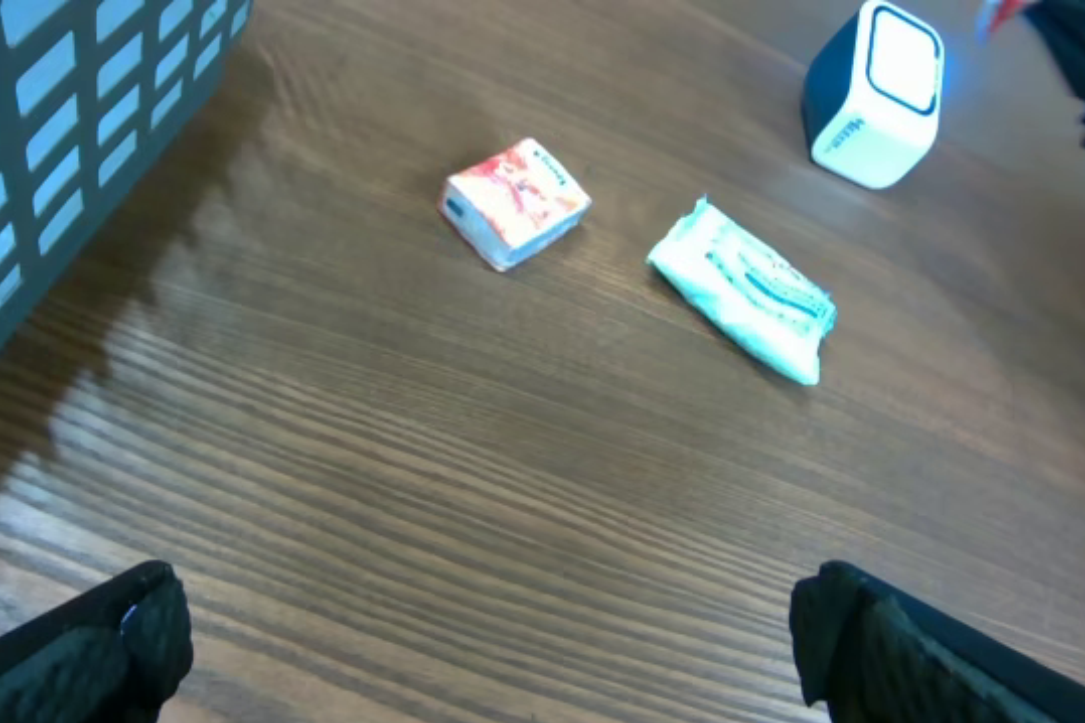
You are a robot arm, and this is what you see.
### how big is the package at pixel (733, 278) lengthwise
It comes to about 0.110 m.

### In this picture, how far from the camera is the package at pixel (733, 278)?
That's 0.386 m.

